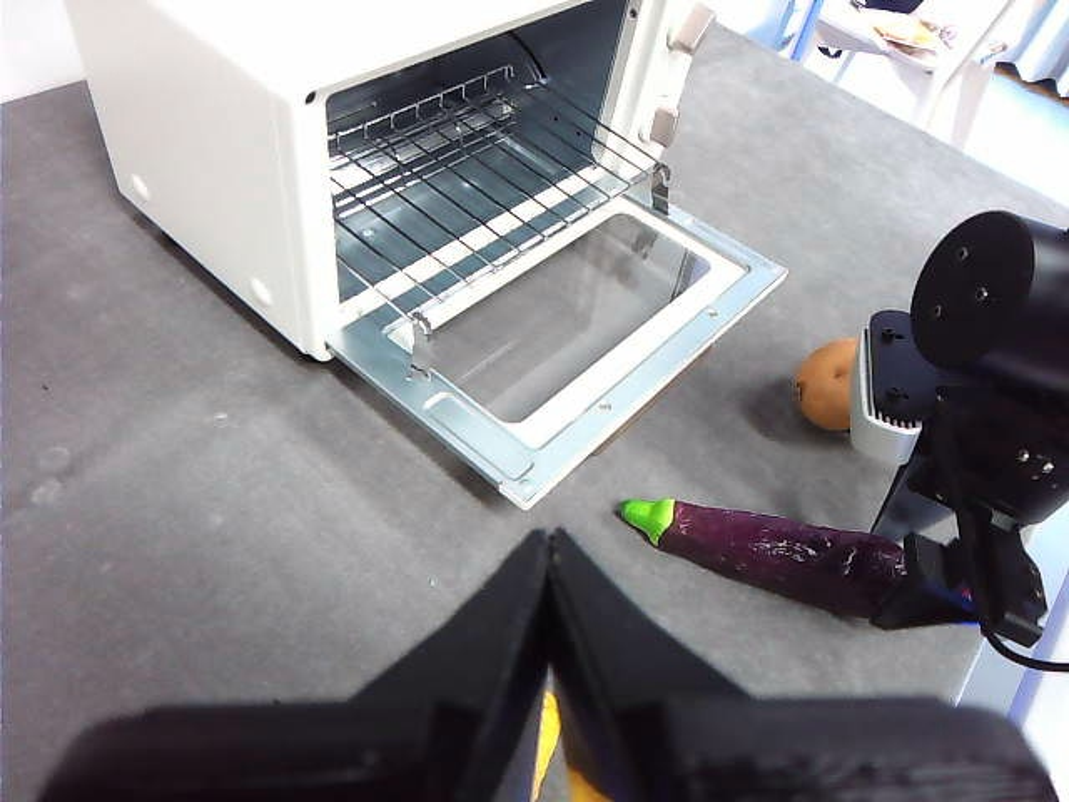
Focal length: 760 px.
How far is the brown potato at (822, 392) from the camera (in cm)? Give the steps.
Actual size ~ 5.8 cm
Endpoints: (819, 427), (828, 342)
Apparent size = sqrt((828 - 819)**2 + (427 - 342)**2) = 85 px
Distance = focal length * actual size / apparent size = 760 * 5.8 / 85 = 51.9 cm
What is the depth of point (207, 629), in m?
0.37
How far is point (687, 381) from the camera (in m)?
0.53
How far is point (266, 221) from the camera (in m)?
0.39
